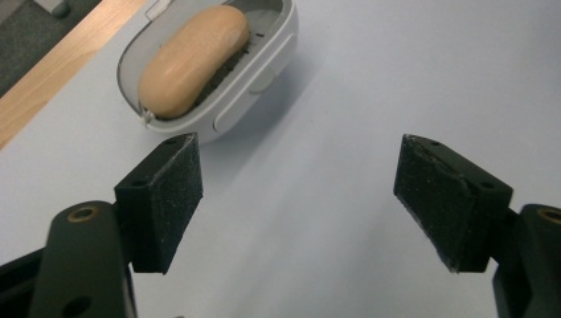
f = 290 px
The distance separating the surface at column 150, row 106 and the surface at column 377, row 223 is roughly 17 cm.
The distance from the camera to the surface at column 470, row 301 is 19 cm.
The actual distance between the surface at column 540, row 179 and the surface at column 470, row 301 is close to 10 cm.
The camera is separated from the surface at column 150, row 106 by 17 cm.
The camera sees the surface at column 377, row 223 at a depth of 20 cm.
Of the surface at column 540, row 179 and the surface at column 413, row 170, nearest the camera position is the surface at column 413, row 170.
